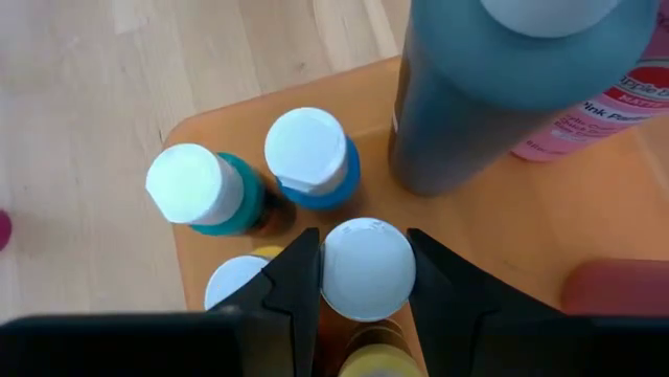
Which is closest to the camera between pixel column 116, row 258 and the pink bottle at pixel column 617, row 100?
pink bottle at pixel column 617, row 100
Which is closer to where the photo was taken from, pixel column 490, row 119 or pixel column 270, row 114?
pixel column 490, row 119
I'd like the distance from the camera to the white-capped bottle at pixel column 368, row 268. Report lengths in meters.
0.091
